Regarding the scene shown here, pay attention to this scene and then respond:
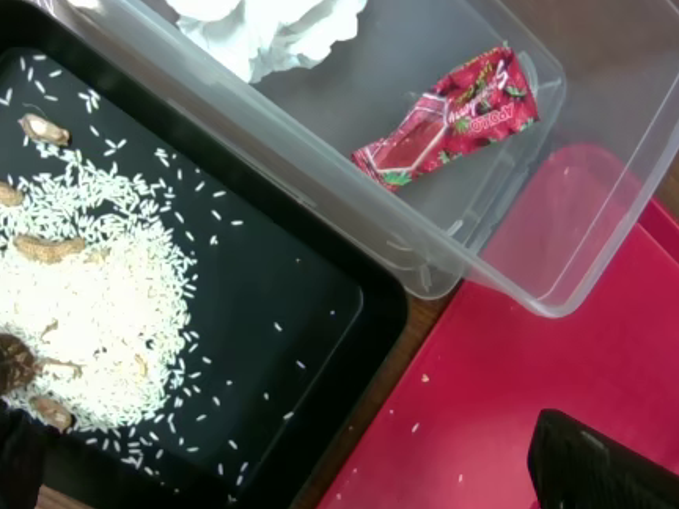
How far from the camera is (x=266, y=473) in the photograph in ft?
1.010

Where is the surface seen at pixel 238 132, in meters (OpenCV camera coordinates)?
(-0.058, -0.069, 0.284)

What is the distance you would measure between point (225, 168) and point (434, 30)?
0.547 ft

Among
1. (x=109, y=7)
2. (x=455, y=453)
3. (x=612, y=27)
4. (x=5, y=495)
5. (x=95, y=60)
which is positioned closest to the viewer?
(x=5, y=495)

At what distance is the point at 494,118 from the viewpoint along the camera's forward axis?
33.4 centimetres

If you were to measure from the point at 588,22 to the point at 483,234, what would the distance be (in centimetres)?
14.0

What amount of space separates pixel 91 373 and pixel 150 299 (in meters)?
0.052

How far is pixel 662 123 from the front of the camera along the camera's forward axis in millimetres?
279

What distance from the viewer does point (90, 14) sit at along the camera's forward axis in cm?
24.5

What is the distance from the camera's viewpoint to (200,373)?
29.4 cm

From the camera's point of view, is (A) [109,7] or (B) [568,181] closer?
(A) [109,7]

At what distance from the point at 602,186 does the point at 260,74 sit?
0.192 m

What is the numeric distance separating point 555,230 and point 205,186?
0.645ft

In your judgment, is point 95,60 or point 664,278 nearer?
point 95,60

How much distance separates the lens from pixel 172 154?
0.278m

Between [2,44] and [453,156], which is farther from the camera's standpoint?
[453,156]

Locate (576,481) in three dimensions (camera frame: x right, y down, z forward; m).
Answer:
(0.037, 0.036, 0.085)

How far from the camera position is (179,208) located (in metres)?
0.282

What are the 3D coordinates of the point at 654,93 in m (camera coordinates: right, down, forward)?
(0.168, -0.087, 0.291)

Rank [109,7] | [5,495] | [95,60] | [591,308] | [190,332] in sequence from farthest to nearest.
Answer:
[591,308], [190,332], [95,60], [109,7], [5,495]

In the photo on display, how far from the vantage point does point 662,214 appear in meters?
0.402

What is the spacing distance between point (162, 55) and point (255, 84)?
0.067 m

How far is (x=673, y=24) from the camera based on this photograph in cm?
28.8
